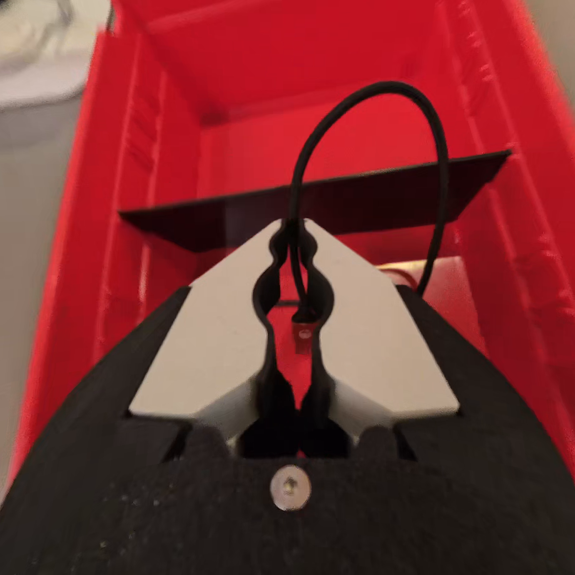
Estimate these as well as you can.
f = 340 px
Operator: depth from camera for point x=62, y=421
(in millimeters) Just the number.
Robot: 66
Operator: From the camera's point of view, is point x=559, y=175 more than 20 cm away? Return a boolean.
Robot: False
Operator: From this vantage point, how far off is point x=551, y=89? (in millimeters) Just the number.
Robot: 119
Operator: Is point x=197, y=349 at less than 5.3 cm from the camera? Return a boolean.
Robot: False
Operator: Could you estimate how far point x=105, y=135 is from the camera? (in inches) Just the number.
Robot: 7.0
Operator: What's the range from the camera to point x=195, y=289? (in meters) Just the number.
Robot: 0.095
